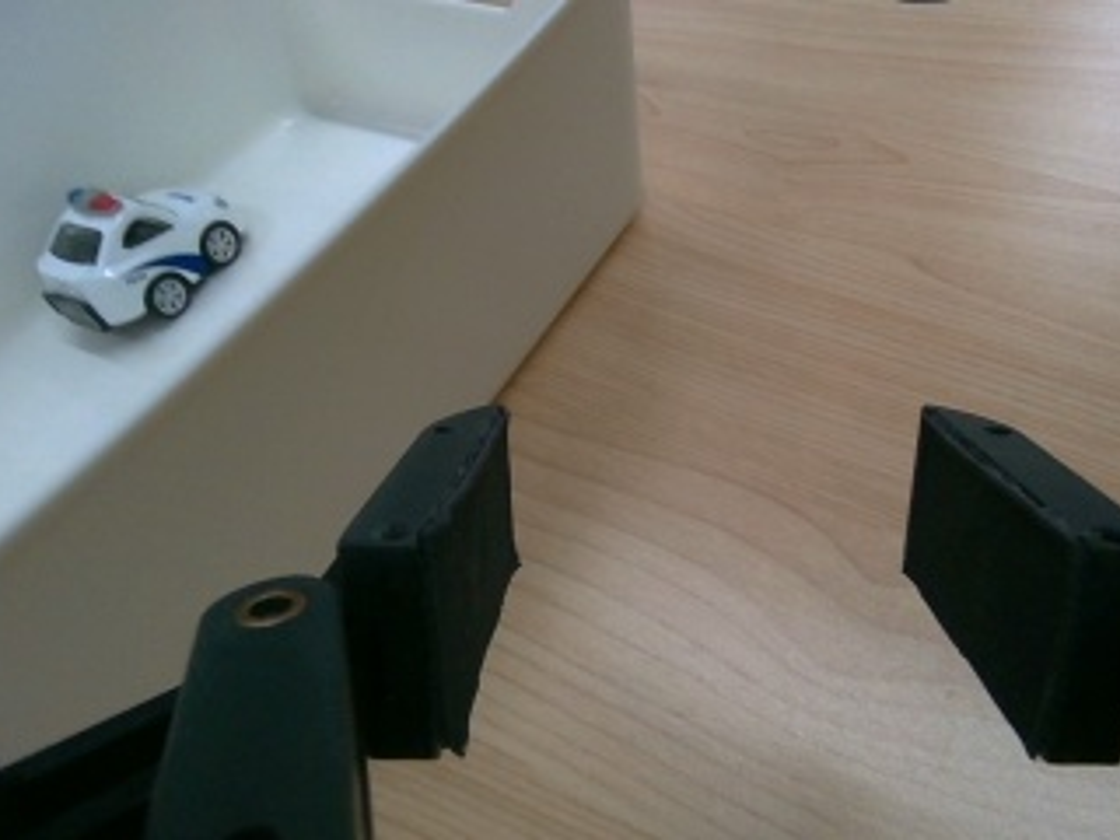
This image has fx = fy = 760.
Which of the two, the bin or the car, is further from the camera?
That would be the car.

